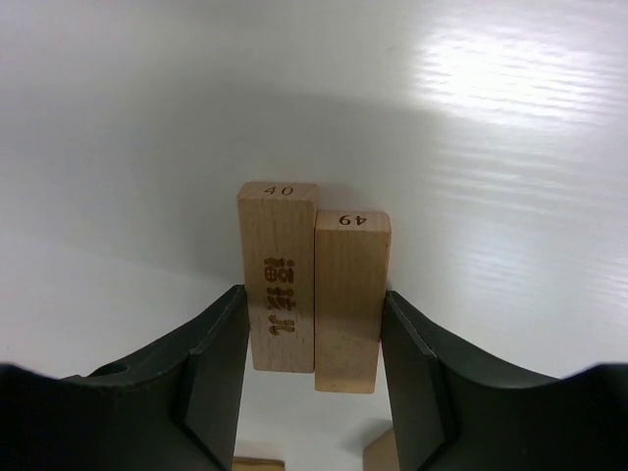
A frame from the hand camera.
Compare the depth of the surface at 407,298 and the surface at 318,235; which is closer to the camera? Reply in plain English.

Looks like the surface at 318,235.

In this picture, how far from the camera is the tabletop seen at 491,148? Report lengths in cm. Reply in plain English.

The camera is 12 centimetres from the tabletop seen at 491,148.

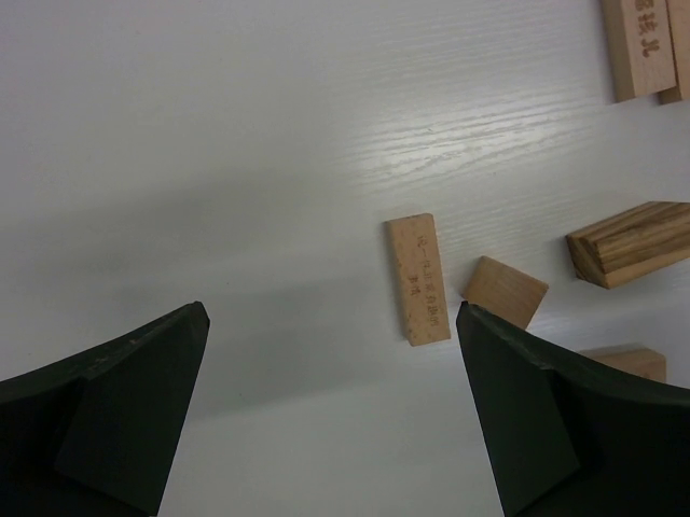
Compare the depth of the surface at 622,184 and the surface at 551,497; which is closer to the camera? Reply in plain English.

Looks like the surface at 551,497.

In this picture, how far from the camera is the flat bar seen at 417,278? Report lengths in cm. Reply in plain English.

The camera is 24 centimetres from the flat bar seen at 417,278.

